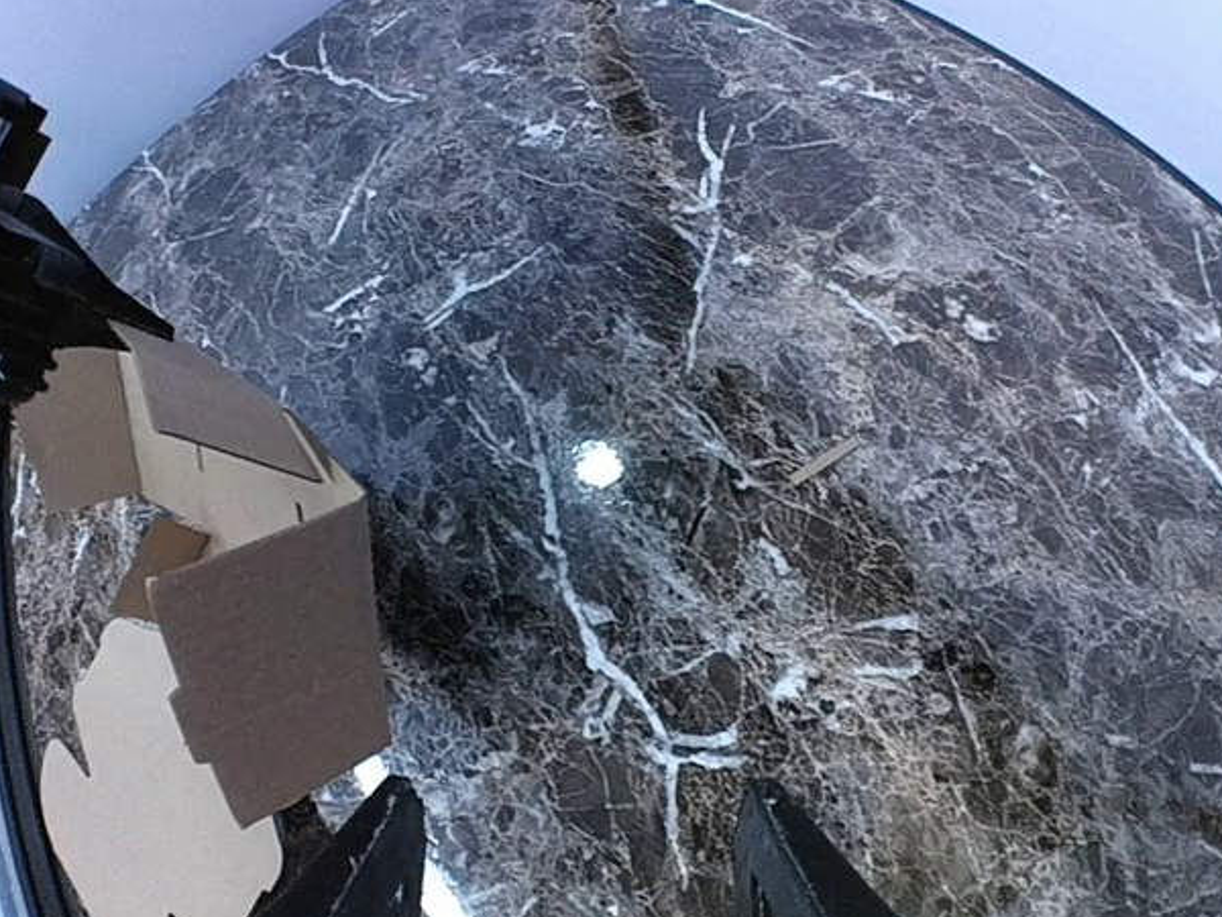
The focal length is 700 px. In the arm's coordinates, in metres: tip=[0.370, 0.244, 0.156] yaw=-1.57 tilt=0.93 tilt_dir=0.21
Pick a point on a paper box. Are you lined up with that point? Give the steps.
Paper box: at (253, 579)
Where the gripper would land if lowered straight down: (698, 788)
Gap right in the picture ~ -0.095 m
Gap up in the picture ~ 0.049 m
Picture right, in the arm's axes = (cos(yaw), sin(yaw)) = (cos(-1.57), sin(-1.57)) = (0.001, -1.000)
Picture up, in the arm's axes = (-sin(yaw), cos(yaw)) = (1.000, 0.001)
Move = gap right * picture right + gap up * picture up = -0.095 * (0.001, -1.000) + 0.049 * (1.000, 0.001) = (0.049, 0.095) m
Target = tip + move = (0.370, 0.244) + (0.049, 0.095) = (0.419, 0.339) m
Distance to move = sqrt(0.049**2 + 0.095**2) = 0.107 m
Lined up (within 0.02 m)? 0.107 >= 0.02, so no
